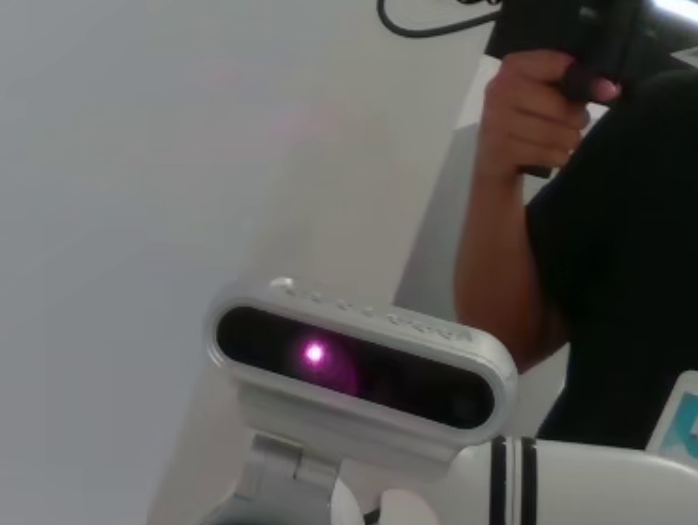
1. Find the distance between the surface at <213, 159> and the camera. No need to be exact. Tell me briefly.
The depth of the surface at <213, 159> is 69 centimetres.
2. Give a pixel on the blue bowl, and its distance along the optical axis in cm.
I can't answer that: there isn't a blue bowl in the photo.
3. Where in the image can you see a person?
<663, 228>
